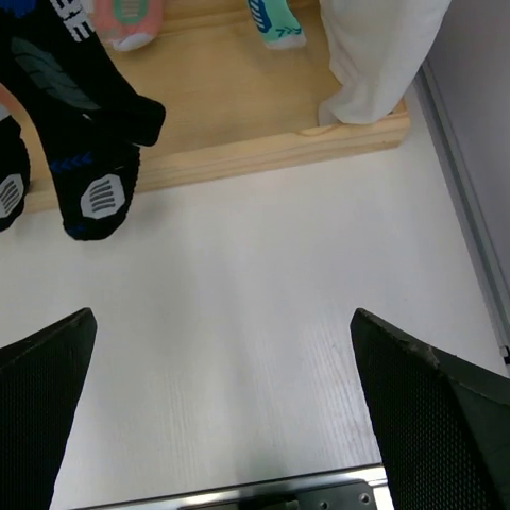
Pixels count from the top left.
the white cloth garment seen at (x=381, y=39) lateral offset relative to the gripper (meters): 0.129 right
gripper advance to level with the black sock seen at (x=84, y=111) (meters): 0.178
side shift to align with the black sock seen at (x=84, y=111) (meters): 0.096 left
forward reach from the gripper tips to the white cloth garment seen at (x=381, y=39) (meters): 0.277
